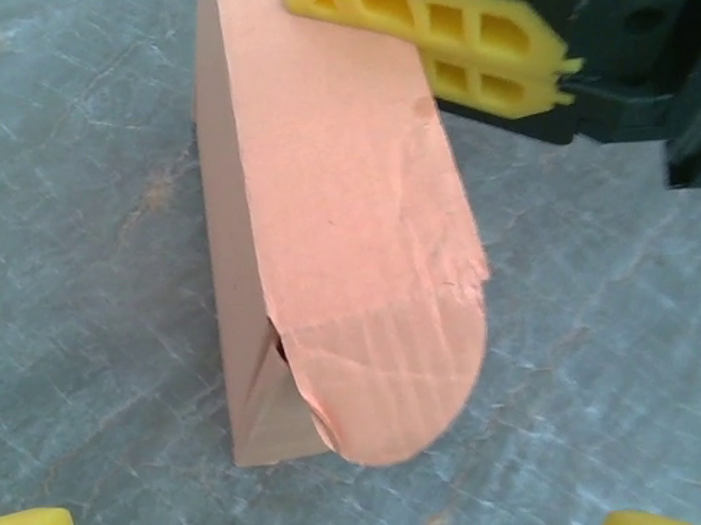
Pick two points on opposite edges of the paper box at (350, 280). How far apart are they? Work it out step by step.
Actual span ≈ 9.5 cm
Edge pixels: (322, 21), (371, 464)
Apparent span = √((371 − 322)² + (464 − 21)²) = 446 px
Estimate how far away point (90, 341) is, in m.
0.200
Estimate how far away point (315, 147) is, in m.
0.113
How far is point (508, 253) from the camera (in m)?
0.260
